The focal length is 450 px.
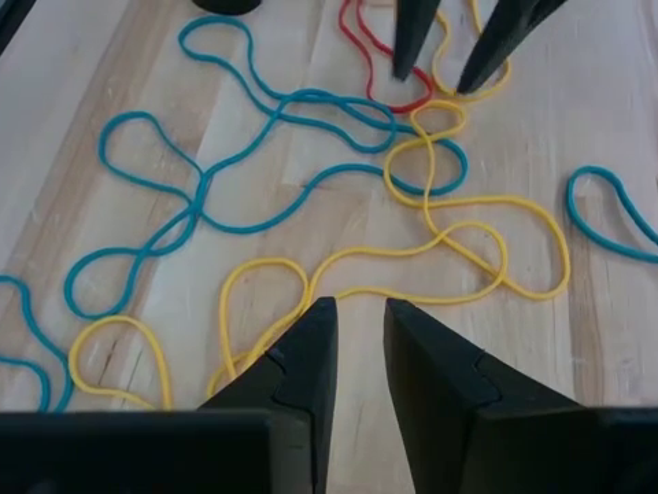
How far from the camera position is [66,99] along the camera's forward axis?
0.804ft

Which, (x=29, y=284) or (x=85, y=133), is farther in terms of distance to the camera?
(x=85, y=133)

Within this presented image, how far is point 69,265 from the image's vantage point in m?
0.20

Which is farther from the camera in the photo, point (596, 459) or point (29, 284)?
point (29, 284)

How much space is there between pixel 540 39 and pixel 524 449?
26.1cm

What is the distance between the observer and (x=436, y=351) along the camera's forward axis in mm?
77

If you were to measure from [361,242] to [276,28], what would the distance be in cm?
14.8

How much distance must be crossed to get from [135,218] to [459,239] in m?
0.15

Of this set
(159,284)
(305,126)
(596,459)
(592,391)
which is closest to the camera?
(596,459)

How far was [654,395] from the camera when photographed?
0.550 ft

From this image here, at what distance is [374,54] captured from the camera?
249 mm

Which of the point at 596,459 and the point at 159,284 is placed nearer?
the point at 596,459

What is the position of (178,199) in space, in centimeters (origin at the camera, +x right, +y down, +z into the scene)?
(-7.2, -2.3, 21.4)

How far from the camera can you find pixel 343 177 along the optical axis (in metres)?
0.21

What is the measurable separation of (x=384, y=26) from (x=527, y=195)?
0.428 feet

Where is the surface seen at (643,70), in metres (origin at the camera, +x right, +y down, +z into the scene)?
(0.167, -0.093, 0.235)

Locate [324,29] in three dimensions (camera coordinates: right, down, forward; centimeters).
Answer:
(-0.3, -12.7, 25.9)

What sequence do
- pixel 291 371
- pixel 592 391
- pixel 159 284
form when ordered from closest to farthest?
1. pixel 291 371
2. pixel 592 391
3. pixel 159 284

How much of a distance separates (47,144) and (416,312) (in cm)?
22.5

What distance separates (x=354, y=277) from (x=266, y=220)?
4.9 centimetres

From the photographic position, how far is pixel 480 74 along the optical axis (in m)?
0.18

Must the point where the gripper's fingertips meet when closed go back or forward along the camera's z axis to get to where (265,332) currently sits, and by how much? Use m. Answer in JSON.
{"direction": "forward", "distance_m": 0.075}

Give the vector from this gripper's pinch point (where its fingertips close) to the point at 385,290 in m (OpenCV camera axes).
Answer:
(0.014, 0.000, 0.080)

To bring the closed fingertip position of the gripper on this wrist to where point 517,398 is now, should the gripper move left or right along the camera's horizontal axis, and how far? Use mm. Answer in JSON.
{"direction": "right", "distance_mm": 17}

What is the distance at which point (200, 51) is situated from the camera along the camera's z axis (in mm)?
256

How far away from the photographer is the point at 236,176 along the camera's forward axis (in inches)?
8.59

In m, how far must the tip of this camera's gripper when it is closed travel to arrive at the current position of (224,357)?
0.09
